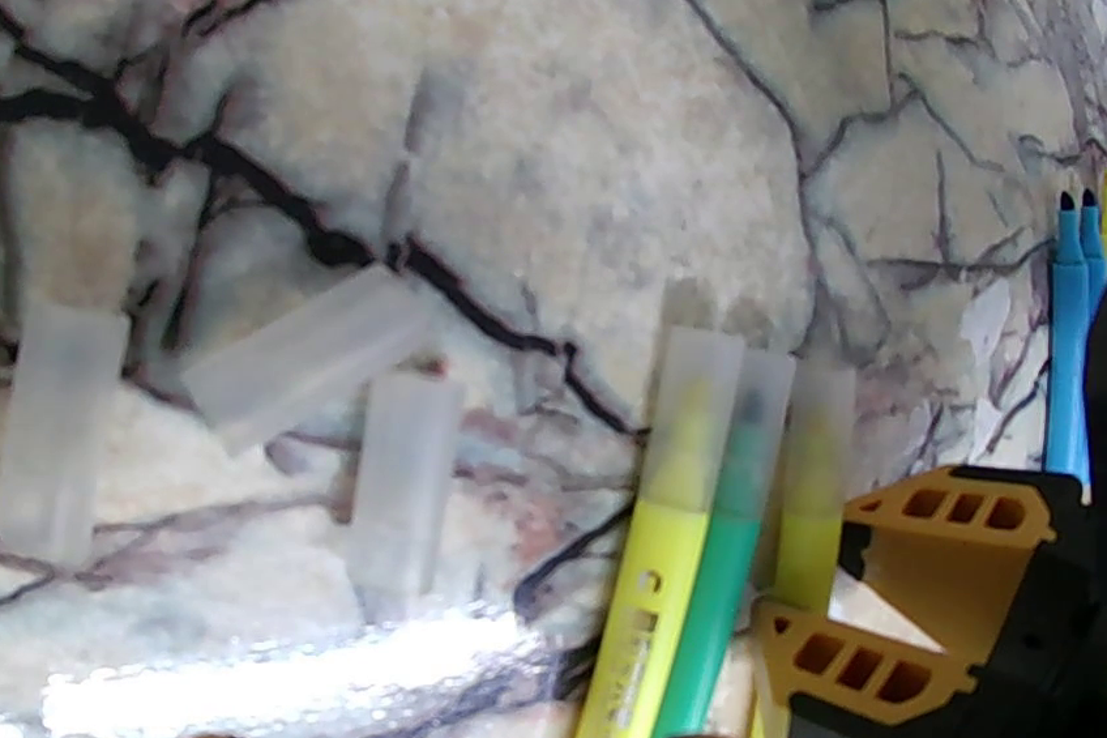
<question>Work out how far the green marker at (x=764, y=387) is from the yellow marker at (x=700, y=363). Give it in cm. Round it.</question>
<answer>2 centimeters</answer>
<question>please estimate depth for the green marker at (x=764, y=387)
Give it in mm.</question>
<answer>176 millimeters</answer>
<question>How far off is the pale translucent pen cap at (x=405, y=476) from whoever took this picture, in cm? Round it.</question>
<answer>15 centimeters</answer>
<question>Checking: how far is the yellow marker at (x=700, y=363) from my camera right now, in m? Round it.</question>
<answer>0.17 meters</answer>
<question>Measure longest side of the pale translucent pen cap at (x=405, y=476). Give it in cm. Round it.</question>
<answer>4 centimeters</answer>
